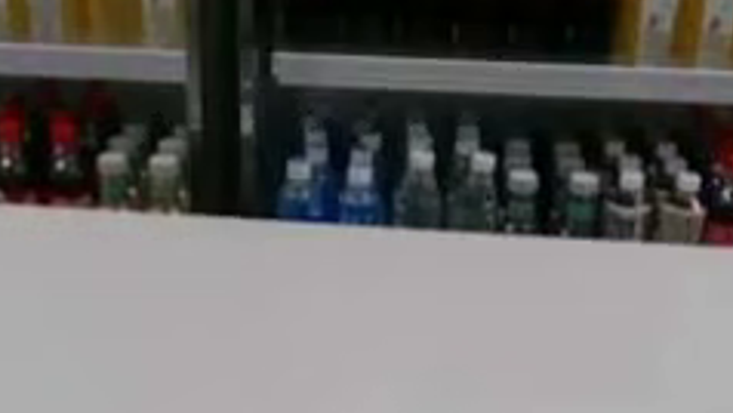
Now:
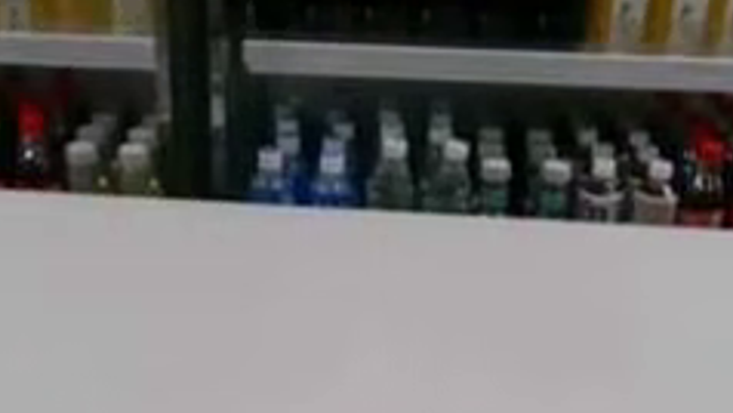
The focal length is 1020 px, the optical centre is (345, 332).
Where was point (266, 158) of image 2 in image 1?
[295, 169]
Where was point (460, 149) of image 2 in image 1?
[487, 161]
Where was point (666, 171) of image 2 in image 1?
[694, 183]
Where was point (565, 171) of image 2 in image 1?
[592, 182]
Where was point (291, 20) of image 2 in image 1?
[321, 32]
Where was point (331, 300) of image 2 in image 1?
[360, 318]
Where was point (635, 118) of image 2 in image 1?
[663, 130]
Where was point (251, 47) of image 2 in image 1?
[281, 60]
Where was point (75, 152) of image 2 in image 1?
[106, 162]
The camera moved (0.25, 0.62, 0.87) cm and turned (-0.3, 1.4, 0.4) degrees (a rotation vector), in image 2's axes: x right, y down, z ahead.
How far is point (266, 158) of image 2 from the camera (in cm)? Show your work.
Same point in image 1: (295, 169)
Lens distortion: small
Without the rotation = (295, 169) rotated by (0.3, -1.4, -0.4) degrees = (269, 164)
Parallax in y = 164 − 158 = 6 px, too small to triangulate
Estimated depth ≈ 136.1 cm
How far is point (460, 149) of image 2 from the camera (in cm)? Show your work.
Same point in image 1: (487, 161)
Lens distortion: small
Without the rotation = (487, 161) rotated by (0.3, -1.4, -0.4) degrees = (461, 155)
Parallax in y = 155 − 149 = 6 px, too small to triangulate
Estimated depth ≈ 133.4 cm
